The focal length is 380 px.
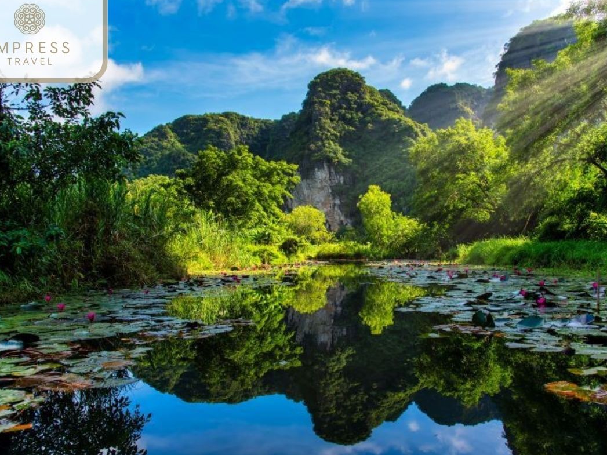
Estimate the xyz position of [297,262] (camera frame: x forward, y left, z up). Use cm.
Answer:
(1928, 28, -178)

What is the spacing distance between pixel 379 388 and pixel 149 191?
25.1ft

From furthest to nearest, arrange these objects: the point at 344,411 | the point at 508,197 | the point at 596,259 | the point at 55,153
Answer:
1. the point at 508,197
2. the point at 596,259
3. the point at 55,153
4. the point at 344,411

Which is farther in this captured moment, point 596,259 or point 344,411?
point 596,259

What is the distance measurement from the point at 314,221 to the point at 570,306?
49897mm

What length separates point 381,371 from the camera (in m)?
2.08

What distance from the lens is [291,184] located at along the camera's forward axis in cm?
2501

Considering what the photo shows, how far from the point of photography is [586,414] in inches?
53.6

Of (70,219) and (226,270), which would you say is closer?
(70,219)

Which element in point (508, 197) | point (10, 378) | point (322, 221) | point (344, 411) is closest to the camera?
point (344, 411)

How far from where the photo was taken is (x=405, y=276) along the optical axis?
9.16 meters

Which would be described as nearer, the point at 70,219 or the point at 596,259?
the point at 70,219

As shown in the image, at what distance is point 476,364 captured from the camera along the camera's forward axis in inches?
82.3

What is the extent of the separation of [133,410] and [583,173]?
46.9 ft

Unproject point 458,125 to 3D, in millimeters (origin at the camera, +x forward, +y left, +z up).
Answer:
(20382, -8350, 5496)

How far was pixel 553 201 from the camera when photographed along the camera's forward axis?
12478mm

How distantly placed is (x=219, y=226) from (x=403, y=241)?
15884 mm

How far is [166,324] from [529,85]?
46.5 feet

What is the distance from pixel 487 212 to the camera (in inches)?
736

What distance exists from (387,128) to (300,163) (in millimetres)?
18899

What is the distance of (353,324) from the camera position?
3.45 metres

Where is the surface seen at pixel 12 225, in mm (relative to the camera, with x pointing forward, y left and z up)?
(4971, 3681, 29)

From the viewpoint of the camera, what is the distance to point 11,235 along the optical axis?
4659mm
